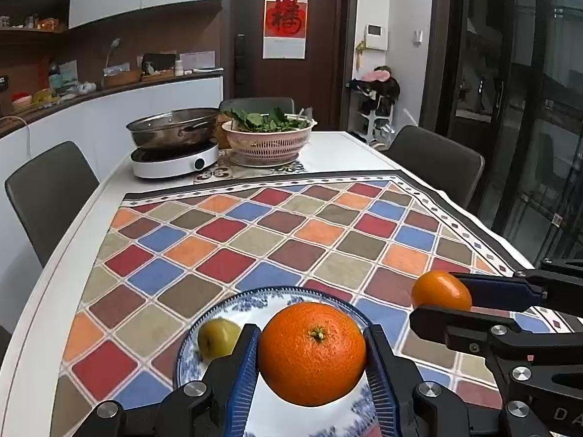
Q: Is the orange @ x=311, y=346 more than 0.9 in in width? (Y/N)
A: Y
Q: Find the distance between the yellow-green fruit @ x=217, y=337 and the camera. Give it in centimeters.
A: 27.0 cm from the camera.
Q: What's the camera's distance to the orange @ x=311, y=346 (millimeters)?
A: Its depth is about 94 mm.
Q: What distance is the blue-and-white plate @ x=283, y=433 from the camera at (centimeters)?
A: I'd say 23.1 cm.
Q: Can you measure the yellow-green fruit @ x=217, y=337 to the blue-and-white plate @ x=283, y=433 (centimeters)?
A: Straight line: 10.8 cm.
